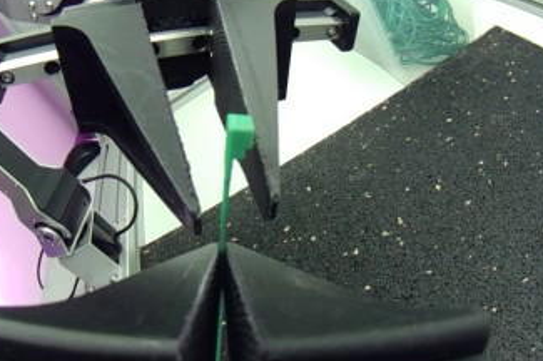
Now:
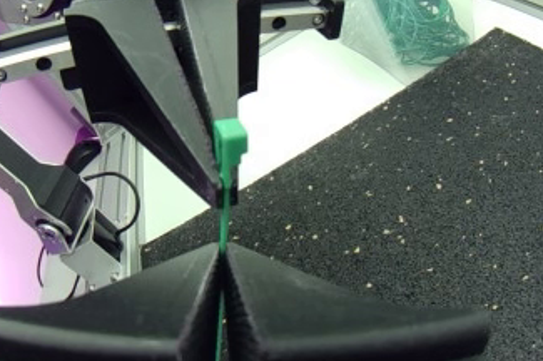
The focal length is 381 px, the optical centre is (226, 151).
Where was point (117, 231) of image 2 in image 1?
[116, 233]
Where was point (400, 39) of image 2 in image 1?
[398, 38]
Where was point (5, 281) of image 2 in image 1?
[6, 282]
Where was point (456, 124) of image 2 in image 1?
[456, 124]
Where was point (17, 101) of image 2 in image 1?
[19, 102]
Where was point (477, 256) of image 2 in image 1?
[476, 258]
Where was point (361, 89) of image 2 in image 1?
[360, 89]
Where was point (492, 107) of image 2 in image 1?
[491, 107]
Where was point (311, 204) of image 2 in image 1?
[310, 206]
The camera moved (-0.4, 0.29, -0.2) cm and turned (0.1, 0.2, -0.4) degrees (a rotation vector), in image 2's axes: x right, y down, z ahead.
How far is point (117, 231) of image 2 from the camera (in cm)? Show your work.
Same point in image 1: (116, 233)
Lens distortion: too large to triangulate
Estimated depth ≈ 47.7 cm
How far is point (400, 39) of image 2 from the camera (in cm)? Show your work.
Same point in image 1: (398, 38)
Lens distortion: too large to triangulate
Estimated depth ≈ 42.0 cm
